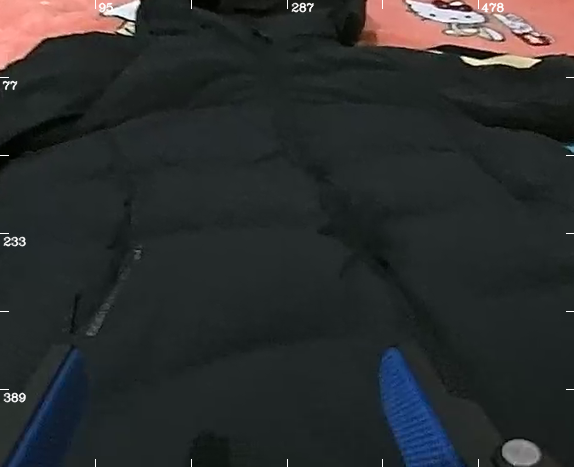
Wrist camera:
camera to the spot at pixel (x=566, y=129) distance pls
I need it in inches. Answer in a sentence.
The depth of the spot at pixel (x=566, y=129) is 18.5 inches.
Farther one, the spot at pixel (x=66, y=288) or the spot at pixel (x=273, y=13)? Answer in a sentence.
As for the spot at pixel (x=66, y=288) and the spot at pixel (x=273, y=13), the farther away is the spot at pixel (x=273, y=13).
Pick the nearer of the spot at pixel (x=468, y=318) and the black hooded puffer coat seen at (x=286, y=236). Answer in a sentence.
Depth-wise, of the spot at pixel (x=468, y=318) and the black hooded puffer coat seen at (x=286, y=236), the nearer is the spot at pixel (x=468, y=318).
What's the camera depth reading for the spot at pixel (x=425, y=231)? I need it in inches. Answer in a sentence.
In this image, the depth of the spot at pixel (x=425, y=231) is roughly 11.8 inches.
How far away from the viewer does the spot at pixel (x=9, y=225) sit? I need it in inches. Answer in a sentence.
Seen from the camera, the spot at pixel (x=9, y=225) lies at a depth of 11.9 inches.
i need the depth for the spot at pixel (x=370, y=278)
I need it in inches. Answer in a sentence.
From where the picture was taken, the spot at pixel (x=370, y=278) is about 10.1 inches away.
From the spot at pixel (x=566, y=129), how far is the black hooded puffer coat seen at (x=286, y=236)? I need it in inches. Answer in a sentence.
Measured point to point, the spot at pixel (x=566, y=129) and the black hooded puffer coat seen at (x=286, y=236) are 14.1 inches apart.
